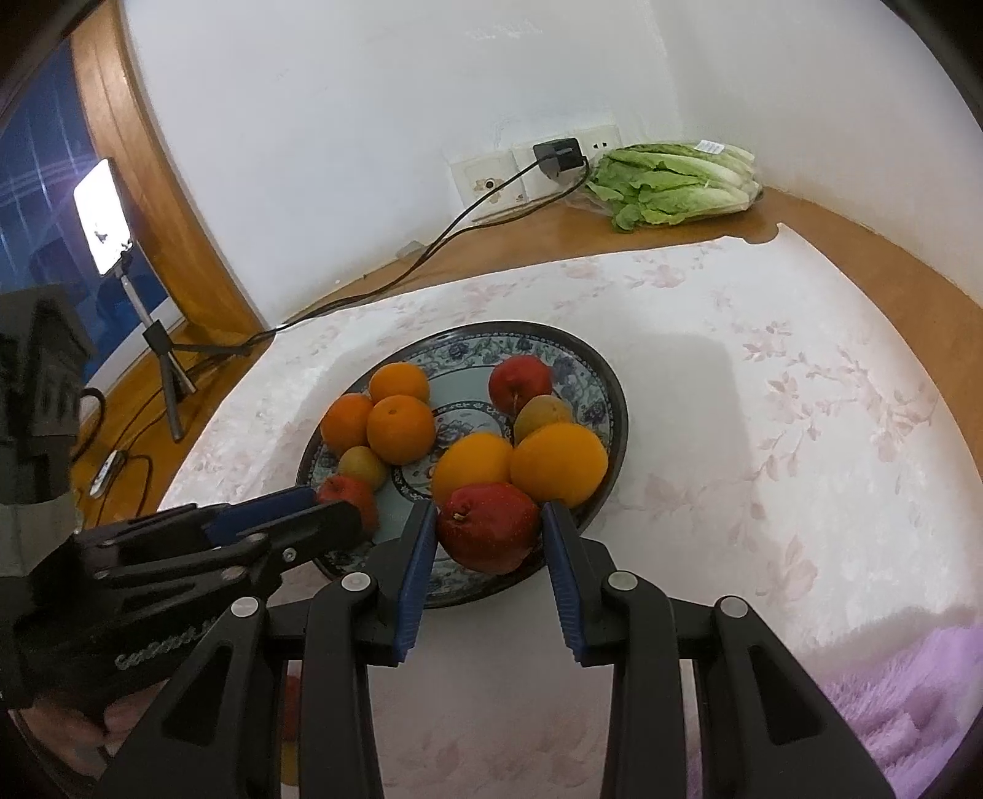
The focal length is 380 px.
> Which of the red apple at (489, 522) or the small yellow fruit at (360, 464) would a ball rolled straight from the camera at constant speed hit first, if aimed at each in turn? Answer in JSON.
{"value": "the red apple"}
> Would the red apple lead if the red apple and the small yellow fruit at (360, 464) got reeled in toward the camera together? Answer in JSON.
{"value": "yes"}
